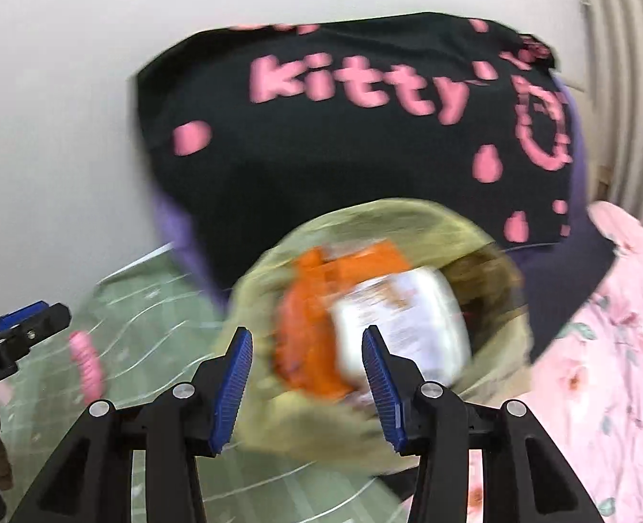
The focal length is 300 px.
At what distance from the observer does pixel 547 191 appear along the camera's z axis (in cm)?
51.9

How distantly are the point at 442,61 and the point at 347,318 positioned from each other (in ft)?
1.333

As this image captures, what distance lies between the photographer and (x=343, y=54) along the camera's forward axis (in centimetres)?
29.4

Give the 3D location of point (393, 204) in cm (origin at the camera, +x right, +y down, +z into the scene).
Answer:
(7.0, -5.5, 27.8)

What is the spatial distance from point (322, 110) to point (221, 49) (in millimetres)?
149

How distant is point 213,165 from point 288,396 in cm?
23.4

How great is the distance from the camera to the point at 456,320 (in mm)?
185

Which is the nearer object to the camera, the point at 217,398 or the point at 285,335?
the point at 217,398

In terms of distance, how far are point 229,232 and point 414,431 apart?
277 mm

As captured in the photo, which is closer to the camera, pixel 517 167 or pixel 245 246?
pixel 245 246

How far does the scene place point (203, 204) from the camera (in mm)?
291

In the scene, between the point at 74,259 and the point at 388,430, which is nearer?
the point at 388,430

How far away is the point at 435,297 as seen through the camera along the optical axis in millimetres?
200

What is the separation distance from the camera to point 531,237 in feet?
1.778

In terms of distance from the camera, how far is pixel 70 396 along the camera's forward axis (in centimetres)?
27.6

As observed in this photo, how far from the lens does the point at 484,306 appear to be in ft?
0.664

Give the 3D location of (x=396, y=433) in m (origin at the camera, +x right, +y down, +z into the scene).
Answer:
(0.020, 0.045, 0.067)
